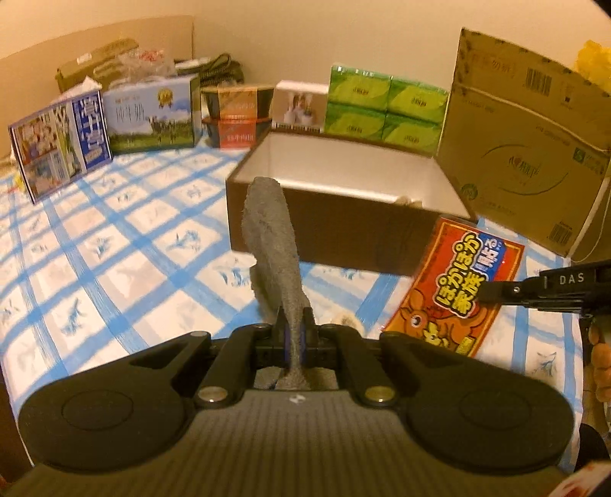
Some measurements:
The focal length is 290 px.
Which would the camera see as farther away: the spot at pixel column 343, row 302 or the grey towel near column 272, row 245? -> the spot at pixel column 343, row 302
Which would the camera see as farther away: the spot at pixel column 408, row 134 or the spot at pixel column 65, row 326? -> the spot at pixel column 408, row 134
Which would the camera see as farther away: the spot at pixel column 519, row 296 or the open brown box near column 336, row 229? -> the open brown box near column 336, row 229
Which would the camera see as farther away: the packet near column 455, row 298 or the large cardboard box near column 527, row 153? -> the large cardboard box
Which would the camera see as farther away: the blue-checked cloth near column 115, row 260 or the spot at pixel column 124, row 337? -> the blue-checked cloth near column 115, row 260
